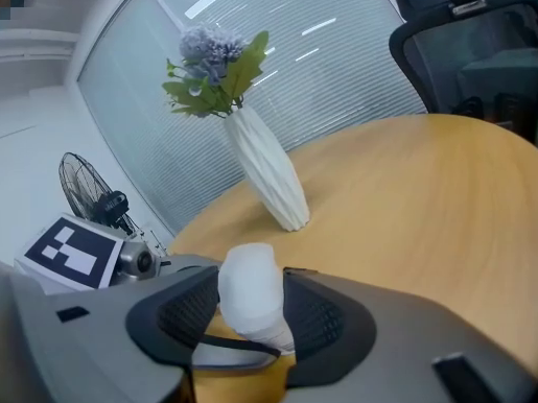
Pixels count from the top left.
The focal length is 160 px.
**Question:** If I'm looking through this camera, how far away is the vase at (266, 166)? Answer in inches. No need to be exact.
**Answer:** 8 in

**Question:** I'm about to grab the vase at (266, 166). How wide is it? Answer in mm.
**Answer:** 69 mm

